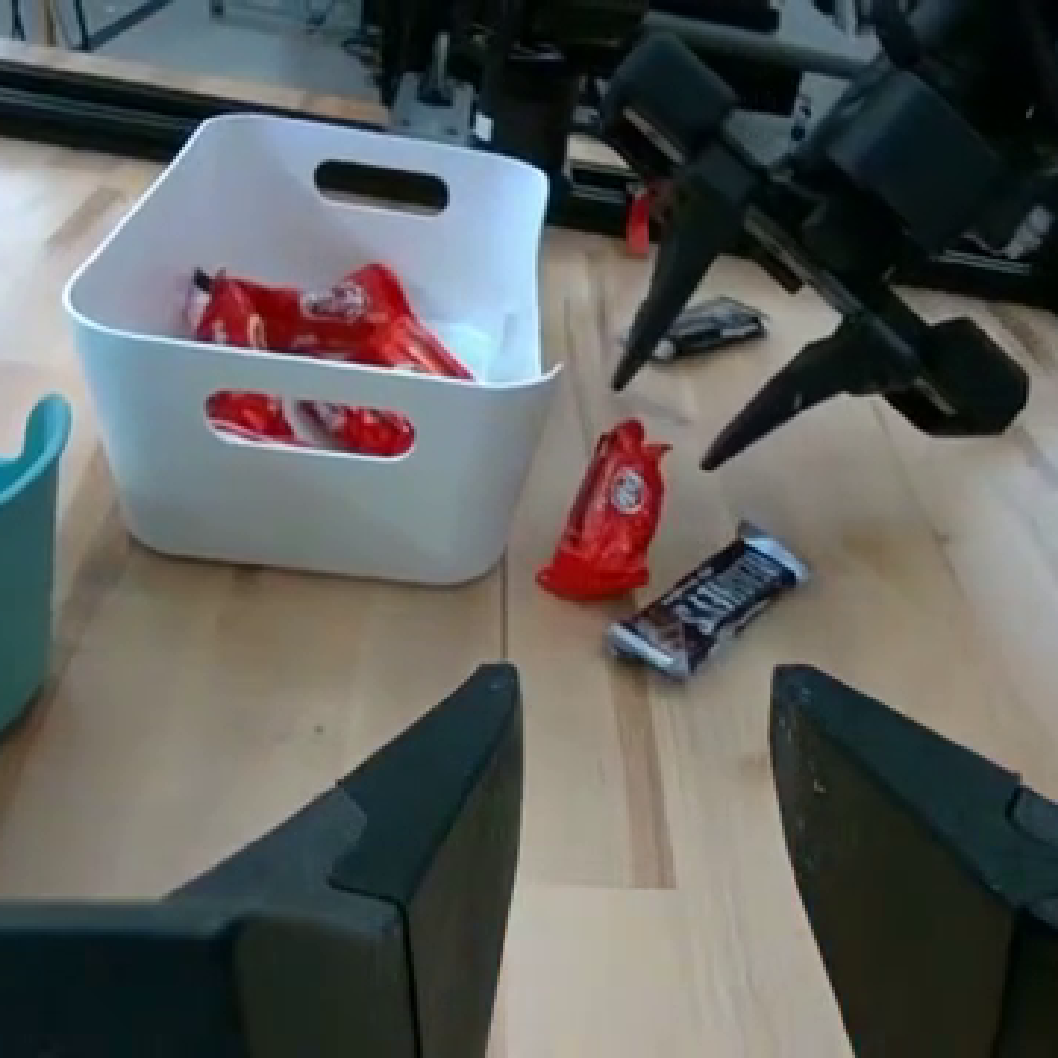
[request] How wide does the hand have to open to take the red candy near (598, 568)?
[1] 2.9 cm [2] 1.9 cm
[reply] 1
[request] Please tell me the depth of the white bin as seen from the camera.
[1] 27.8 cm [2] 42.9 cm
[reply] 1
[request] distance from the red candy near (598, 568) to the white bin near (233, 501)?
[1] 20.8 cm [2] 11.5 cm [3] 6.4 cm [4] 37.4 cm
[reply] 2
